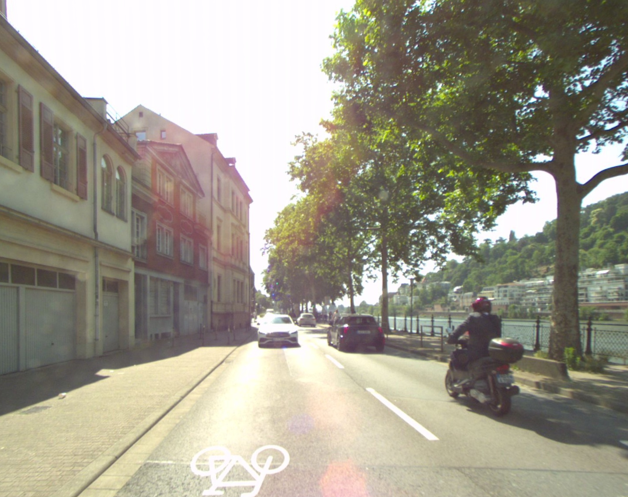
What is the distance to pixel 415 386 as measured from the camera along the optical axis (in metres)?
8.72

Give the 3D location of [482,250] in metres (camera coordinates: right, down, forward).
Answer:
(9.01, 0.27, 22.98)

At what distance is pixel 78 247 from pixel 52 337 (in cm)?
285

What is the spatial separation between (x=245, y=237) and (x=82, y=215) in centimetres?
2840

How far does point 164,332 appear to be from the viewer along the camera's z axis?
2070 cm

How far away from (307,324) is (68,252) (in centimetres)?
3142

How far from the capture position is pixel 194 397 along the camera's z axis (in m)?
7.48

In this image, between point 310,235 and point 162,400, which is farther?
point 310,235

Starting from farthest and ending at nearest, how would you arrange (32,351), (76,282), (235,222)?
(235,222), (76,282), (32,351)

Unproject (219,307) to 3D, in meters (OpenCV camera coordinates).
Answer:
(-7.69, 4.74, 30.98)

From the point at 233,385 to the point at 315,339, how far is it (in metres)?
14.2

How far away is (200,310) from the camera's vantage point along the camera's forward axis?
27205mm

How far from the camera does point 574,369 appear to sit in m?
9.74

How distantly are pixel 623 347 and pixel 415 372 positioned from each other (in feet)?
17.9

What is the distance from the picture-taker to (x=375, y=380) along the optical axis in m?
9.33

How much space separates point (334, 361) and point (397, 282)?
87.2 feet

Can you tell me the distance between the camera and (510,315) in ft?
18.1

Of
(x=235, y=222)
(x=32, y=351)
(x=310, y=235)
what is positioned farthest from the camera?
(x=235, y=222)

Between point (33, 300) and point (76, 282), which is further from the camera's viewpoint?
point (76, 282)

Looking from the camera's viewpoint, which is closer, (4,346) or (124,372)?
(4,346)

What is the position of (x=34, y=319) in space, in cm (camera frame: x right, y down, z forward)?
(-750, 186, 988)

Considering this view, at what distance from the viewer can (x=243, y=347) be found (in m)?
18.2

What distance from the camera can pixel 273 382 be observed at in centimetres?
897
